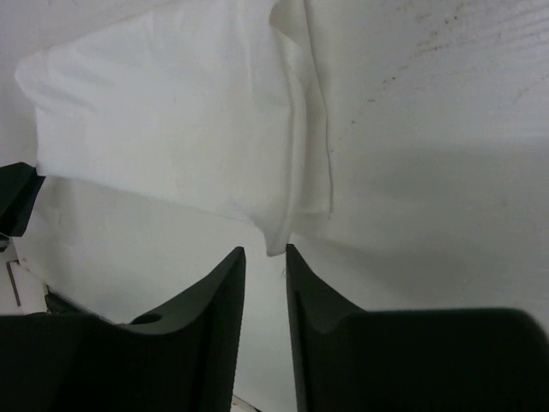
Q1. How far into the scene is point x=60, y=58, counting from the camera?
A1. 27.5cm

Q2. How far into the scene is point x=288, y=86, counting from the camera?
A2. 15.7cm

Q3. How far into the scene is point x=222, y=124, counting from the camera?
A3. 19.7cm

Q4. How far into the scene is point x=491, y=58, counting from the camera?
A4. 11.3cm

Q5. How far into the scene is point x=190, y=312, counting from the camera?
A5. 7.8cm

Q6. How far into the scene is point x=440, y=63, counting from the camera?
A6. 12.3cm

